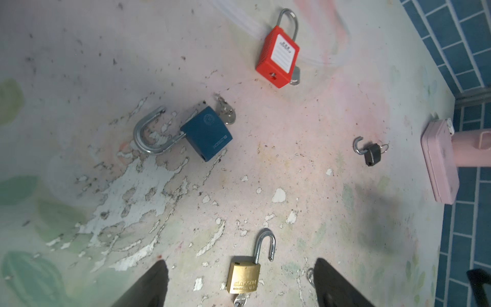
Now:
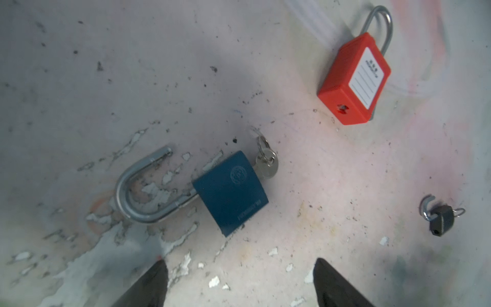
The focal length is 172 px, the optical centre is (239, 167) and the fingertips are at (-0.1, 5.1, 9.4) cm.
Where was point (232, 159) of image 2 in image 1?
[204, 111]
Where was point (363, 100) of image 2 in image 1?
[283, 67]
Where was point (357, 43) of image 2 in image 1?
[272, 33]
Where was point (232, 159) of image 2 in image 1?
[203, 111]
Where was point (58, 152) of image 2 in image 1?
[96, 113]
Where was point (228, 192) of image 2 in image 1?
[204, 130]
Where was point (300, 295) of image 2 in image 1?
[271, 211]
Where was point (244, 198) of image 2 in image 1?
[214, 134]
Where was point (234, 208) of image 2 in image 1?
[209, 141]
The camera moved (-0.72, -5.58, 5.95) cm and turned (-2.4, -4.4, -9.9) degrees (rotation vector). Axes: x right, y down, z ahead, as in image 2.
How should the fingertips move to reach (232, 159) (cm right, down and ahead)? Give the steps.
Same point in image 1: (204, 111)
Lens distortion: small, but non-square pixels can throw off triangulation
Estimated depth ≈ 10.2 cm
Right of the camera = (x - centre x) · depth / focal length = (232 - 239) · 10.2 / 172 = -0.4 cm
Down from the camera = (y - centre y) · depth / focal length = (159 - 167) · 10.2 / 172 = -0.5 cm
From the fingertips = (right, down, depth) - fingertips = (-0.4, -0.5, 10.2) - (-0.1, 5.1, 9.4) = (-0.3, -5.6, 0.8) cm
Would the fingertips close on that exact spot? no
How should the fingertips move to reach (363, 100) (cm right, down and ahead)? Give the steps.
Same point in image 1: (283, 67)
Lens distortion: small
Without the rotation = (283, 67) rotated by (2.4, 4.4, 9.9) degrees = (317, 65)
Shift in x = 317 - 363 = -46 px
Pixels from centre = 317 - 239 = 78 px
Depth = (focal length · move right - pixels from centre · move ahead) / shift = (172 · (-0.72) - 78 · 5.95) / (-46) = (-123.84 - 464.1) / (-46) = -587.94 / (-46) = 12.8 cm
Right of the camera ≈ 9.3 cm
Down from the camera ≈ -4.7 cm
From the fingertips = (right, down, depth) - fingertips = (9.3, -4.7, 12.8) - (-0.1, 5.1, 9.4) = (9.4, -9.8, 3.4) cm
Would the fingertips close on that exact spot? no
